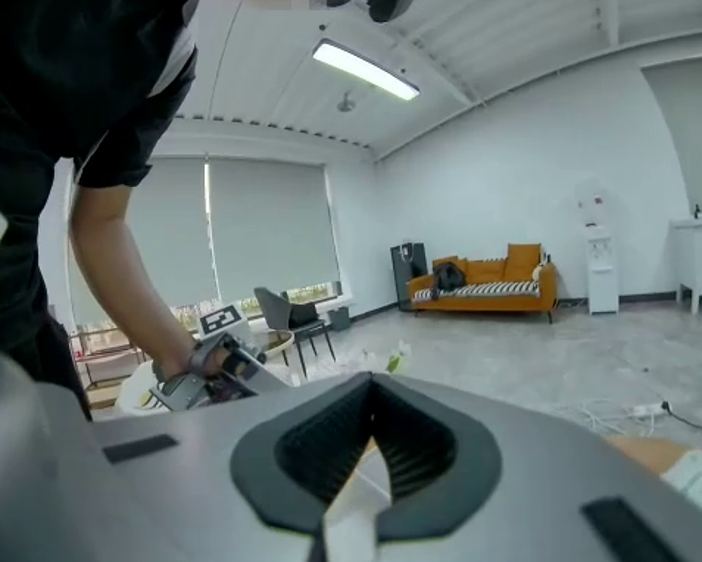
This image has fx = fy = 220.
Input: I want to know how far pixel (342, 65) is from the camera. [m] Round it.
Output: That's 1.36 m.
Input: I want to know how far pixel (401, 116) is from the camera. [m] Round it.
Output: That's 2.70 m.
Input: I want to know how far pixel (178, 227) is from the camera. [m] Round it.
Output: That's 2.31 m.
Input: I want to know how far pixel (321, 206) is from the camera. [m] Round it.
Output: That's 3.37 m.
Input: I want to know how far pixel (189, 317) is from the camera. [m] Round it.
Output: That's 2.45 m.
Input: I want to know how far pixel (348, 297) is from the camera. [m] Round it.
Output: That's 3.48 m.
